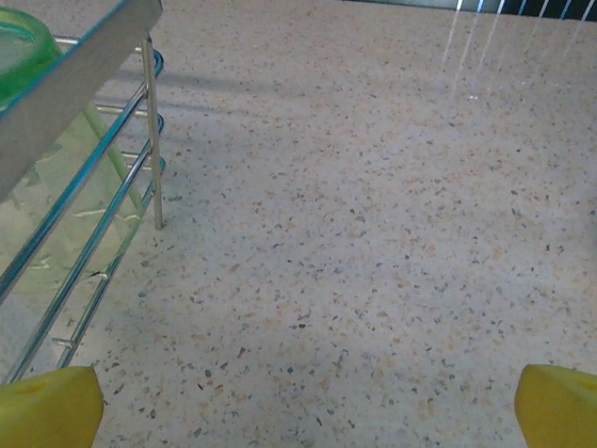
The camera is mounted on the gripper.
what's the real distance the spot at (x=139, y=444) to the spot at (x=205, y=271)
(in cm) -> The real-world distance between the spot at (x=139, y=444) and the spot at (x=205, y=271) is approximately 7.7 cm.
Now find how far the spot at (x=227, y=281) is from the spot at (x=451, y=293). (in cm) -> Between the spot at (x=451, y=293) and the spot at (x=227, y=281), the distance is 10.4 cm.
how far away is the spot at (x=211, y=177) from the spot at (x=89, y=70)
(in cm) -> The distance from the spot at (x=89, y=70) to the spot at (x=211, y=177) is 12.8 cm.
Please identify which of the spot at (x=193, y=111) and the spot at (x=211, y=177) is nearest the camera. -> Of the spot at (x=193, y=111) and the spot at (x=211, y=177), the camera is closer to the spot at (x=211, y=177).
Find the distance between the spot at (x=451, y=293) and the camera. (in cm) -> Relative to the camera, the spot at (x=451, y=293) sits at a depth of 19.0 cm.
